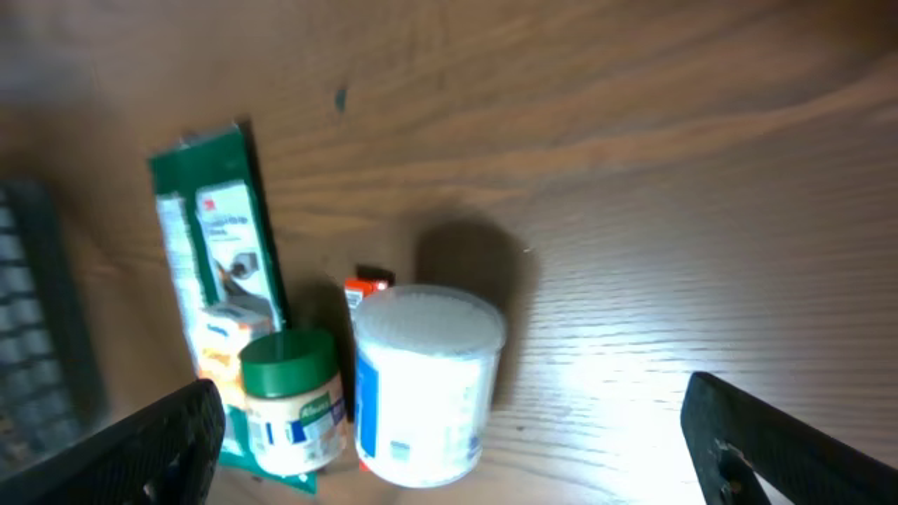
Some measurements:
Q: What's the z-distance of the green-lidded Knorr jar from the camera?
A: 295 mm
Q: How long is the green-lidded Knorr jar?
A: 98 mm
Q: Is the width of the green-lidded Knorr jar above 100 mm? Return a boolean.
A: false
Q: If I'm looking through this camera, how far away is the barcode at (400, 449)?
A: 230 mm
